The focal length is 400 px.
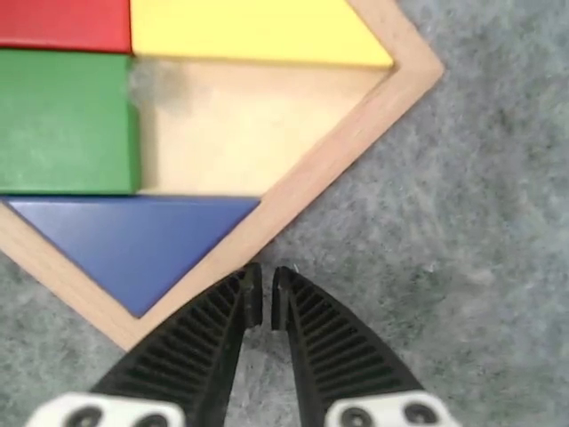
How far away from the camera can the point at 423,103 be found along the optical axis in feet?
0.400

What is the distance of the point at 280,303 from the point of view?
10.9 centimetres

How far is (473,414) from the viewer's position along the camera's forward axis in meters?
0.143

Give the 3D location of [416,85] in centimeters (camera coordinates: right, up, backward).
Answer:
(3.5, 3.7, -11.5)

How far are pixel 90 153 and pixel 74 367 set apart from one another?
0.219ft

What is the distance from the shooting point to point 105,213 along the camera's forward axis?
0.110 metres

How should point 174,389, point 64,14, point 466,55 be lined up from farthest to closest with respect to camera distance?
point 466,55 > point 64,14 > point 174,389

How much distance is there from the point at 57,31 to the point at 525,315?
0.163 m

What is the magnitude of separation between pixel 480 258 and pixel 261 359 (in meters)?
0.078

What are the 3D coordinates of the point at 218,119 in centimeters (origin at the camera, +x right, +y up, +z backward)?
(-2.2, 2.7, -11.4)

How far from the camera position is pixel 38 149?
0.104m

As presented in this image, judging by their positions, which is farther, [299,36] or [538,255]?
[538,255]

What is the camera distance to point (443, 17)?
11.8 cm

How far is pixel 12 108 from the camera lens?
0.102 metres

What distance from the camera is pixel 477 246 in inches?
5.14

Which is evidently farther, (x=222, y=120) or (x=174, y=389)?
(x=222, y=120)

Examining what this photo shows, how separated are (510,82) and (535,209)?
4.2 cm

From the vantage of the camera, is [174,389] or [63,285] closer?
[174,389]

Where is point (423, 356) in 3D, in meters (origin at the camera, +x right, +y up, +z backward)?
(0.044, -0.048, -0.136)

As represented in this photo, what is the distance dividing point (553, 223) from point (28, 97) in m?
0.160

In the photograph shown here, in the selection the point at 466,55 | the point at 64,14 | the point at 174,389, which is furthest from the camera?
the point at 466,55

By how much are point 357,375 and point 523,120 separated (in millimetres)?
96

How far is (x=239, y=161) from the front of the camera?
0.117 meters
